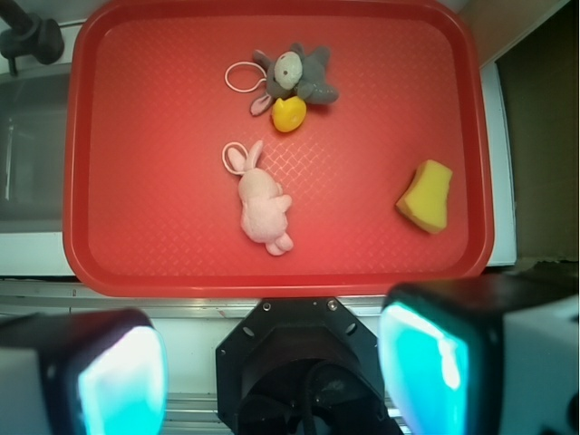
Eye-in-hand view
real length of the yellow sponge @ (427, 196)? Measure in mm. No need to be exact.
61
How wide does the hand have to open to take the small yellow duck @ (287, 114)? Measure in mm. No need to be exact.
33
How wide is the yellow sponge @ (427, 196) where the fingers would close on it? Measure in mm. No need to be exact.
40
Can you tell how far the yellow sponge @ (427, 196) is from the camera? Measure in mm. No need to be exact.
267
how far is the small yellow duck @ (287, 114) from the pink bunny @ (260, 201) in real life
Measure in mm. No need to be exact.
82
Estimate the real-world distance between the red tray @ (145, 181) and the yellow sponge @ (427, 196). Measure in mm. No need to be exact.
262
